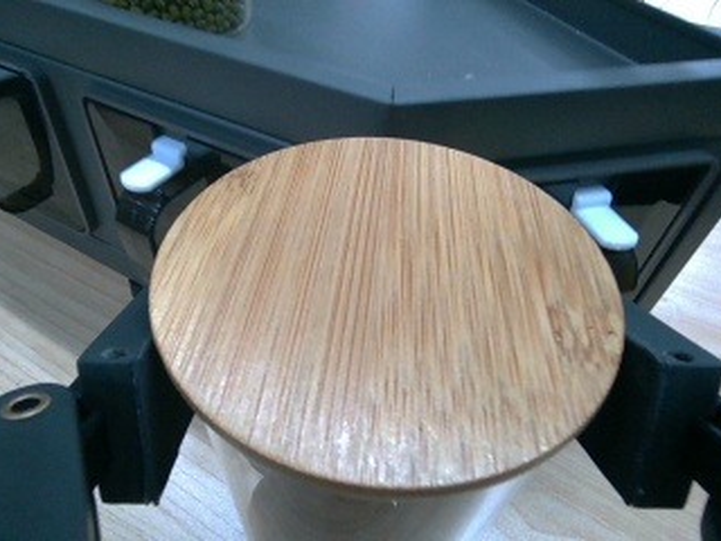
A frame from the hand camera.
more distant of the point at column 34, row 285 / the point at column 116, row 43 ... The point at column 34, row 285
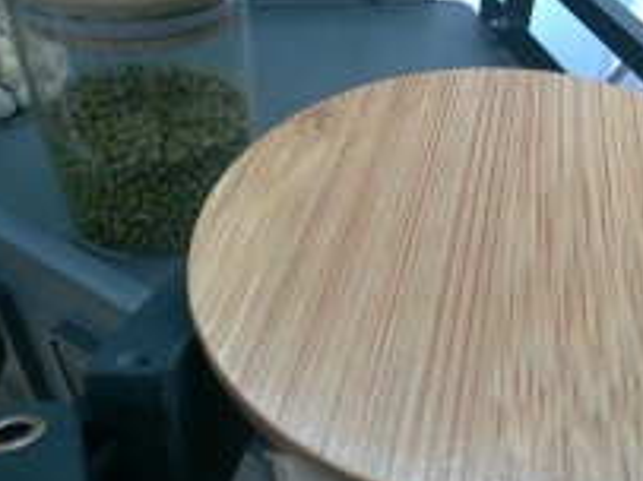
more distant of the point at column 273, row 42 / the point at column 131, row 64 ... The point at column 273, row 42
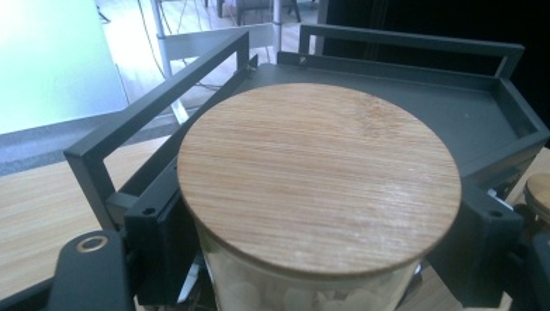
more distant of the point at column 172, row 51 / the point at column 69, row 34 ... The point at column 172, row 51
